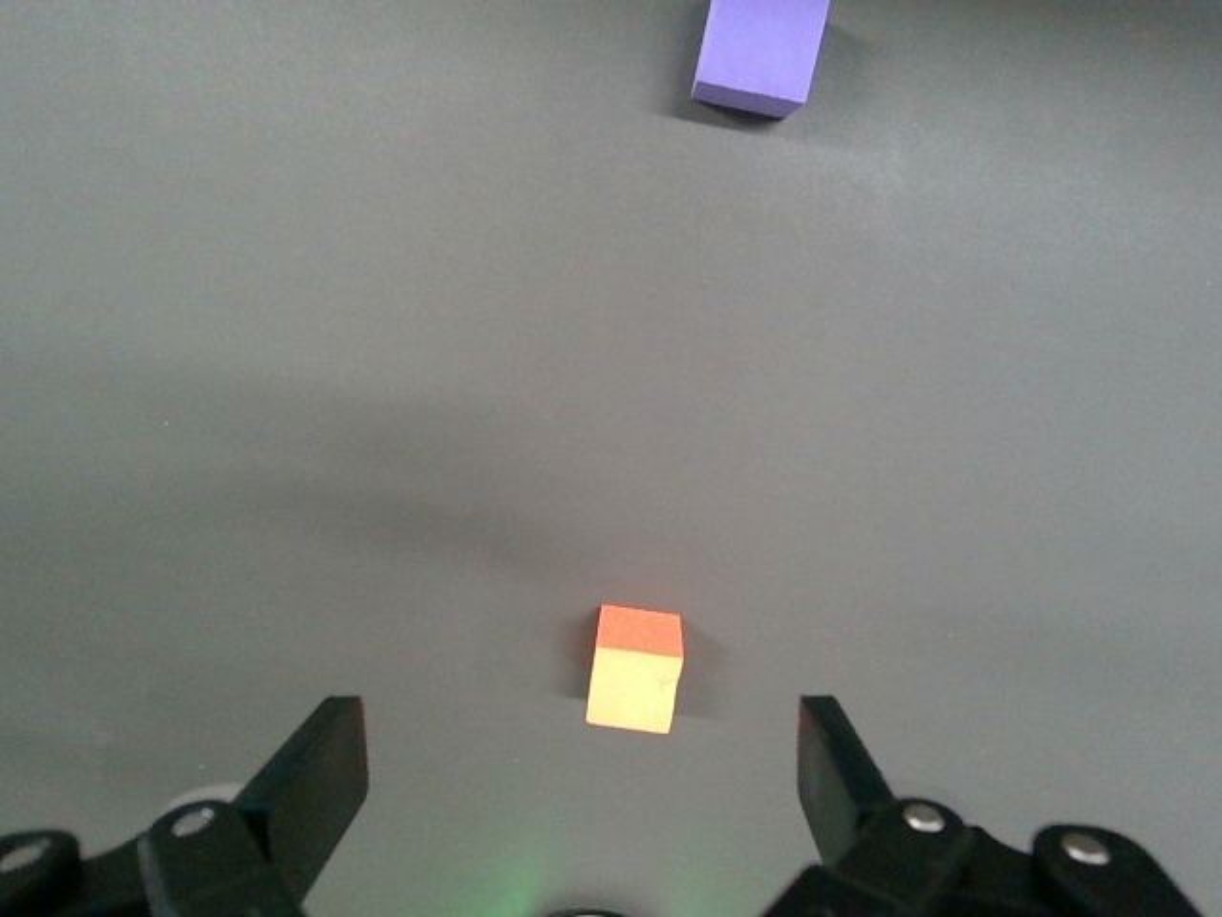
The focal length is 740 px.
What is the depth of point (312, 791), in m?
0.13
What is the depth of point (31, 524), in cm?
55.6
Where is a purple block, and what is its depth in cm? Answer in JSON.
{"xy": [758, 56], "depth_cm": 40.4}
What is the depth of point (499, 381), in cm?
51.3
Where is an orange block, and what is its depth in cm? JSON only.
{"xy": [636, 671], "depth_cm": 50.9}
